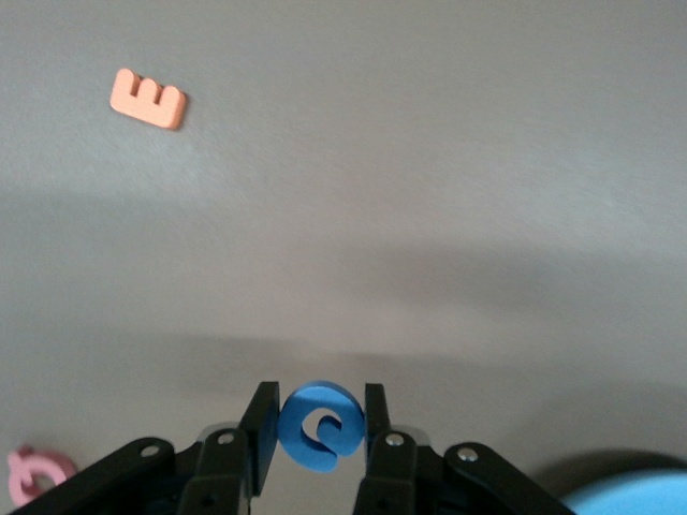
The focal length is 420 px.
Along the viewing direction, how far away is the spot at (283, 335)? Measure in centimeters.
22.3 centimeters
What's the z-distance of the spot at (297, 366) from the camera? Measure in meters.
0.225 meters
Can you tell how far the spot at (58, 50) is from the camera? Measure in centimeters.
20.3 centimeters
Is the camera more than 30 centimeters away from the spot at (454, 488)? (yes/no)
No
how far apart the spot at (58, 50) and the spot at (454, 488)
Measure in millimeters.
253 millimeters
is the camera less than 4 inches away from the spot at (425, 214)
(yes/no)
No
